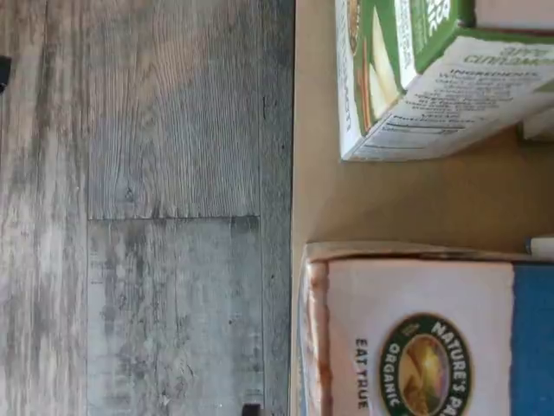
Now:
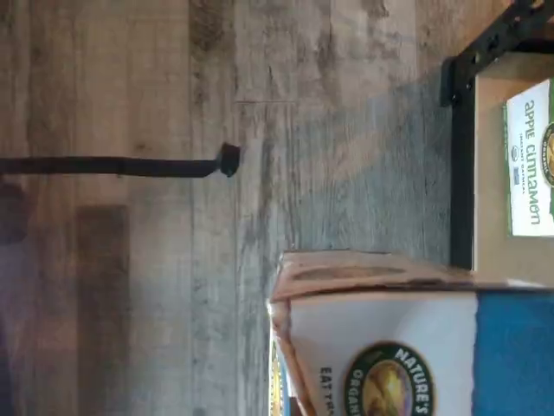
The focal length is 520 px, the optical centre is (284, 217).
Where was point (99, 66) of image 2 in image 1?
out of view
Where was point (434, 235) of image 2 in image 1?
[275, 176]
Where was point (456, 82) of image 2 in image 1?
out of view
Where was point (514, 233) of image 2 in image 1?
[342, 154]
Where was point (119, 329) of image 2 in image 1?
out of view
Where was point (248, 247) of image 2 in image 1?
[17, 193]
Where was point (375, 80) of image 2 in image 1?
out of view
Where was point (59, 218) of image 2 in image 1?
out of view
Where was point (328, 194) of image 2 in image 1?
[128, 120]
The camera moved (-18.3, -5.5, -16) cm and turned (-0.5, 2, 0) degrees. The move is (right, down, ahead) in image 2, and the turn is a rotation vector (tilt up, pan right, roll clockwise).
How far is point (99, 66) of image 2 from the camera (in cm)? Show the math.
Match in image 1: out of view, so can't triangulate
Depth ≈ 56.8 cm
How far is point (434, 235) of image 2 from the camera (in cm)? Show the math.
Match in image 1: (275, 176)
Lens distortion: small
Corrected for the turn = (275, 176) rotated by (0.5, -2, 0) degrees = (257, 171)
Disparity in x = 257 - 434 = -177 px
Pixels from centre = 257 - 284 = -27 px
Depth = (focal length · move right - pixels from centre · move ahead) / disparity = (520 · (-18.3) - (-27) · (-16)) / (-177) = (-9516 - 432) / (-177) = -9948 / (-177) = 56.2 cm
